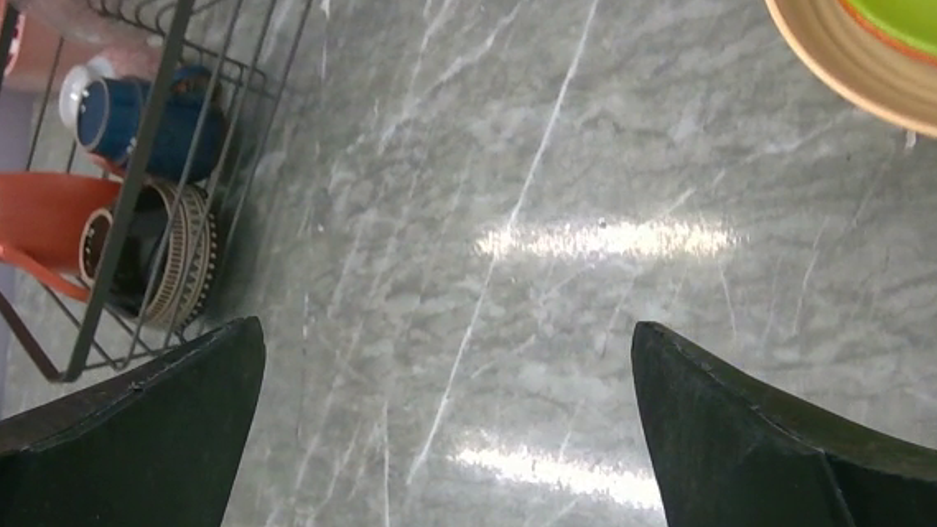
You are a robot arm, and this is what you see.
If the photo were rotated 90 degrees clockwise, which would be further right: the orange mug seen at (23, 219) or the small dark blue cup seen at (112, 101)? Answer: the small dark blue cup
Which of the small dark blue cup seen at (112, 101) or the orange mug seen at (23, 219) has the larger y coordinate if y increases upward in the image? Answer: the small dark blue cup
